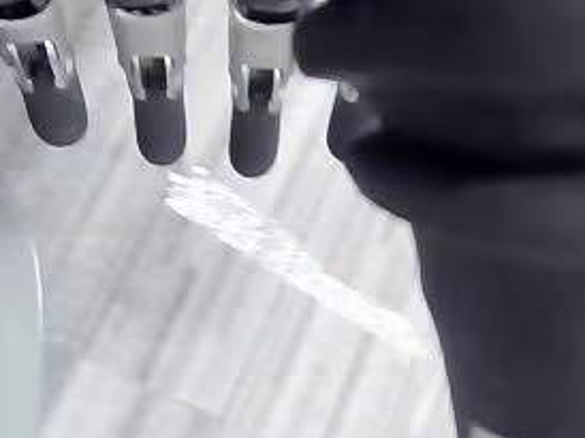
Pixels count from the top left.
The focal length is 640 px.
Answer this for the image: the spot at (487, 69) closer to the camera than the spot at (274, 398)? True or false? Answer: True
Is the spot at (127, 355) farther from the camera than the spot at (541, 426), or is it the other way around? Answer in a sentence. Answer: The spot at (127, 355) is further.
Compute the norm of the vector from the spot at (562, 152) to the spot at (280, 300). In inches, please. Tell me briefly. Answer: ~28.0 in
How far into the scene is the spot at (562, 152), counting from the camera? In inches, please. Answer in a sentence. Answer: It's about 2.0 in away.
What depth does the camera see the spot at (280, 300) at? In inches, please. Answer in a sentence. Answer: The camera is 29.6 in from the spot at (280, 300).
Need depth of the spot at (361, 419) from the camera. In inches, please. Tell me briefly. Answer: 33.2 in or so.
